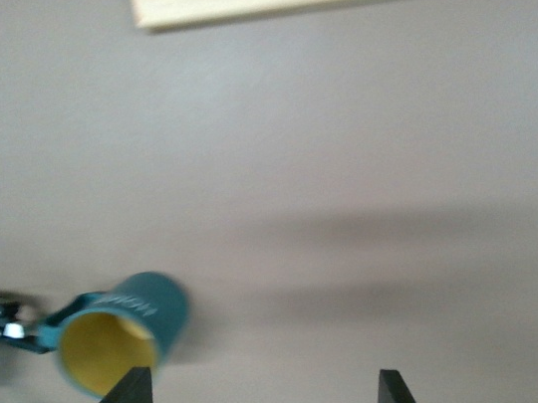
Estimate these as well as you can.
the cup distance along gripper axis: 191 mm
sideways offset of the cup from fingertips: Left by 160 mm
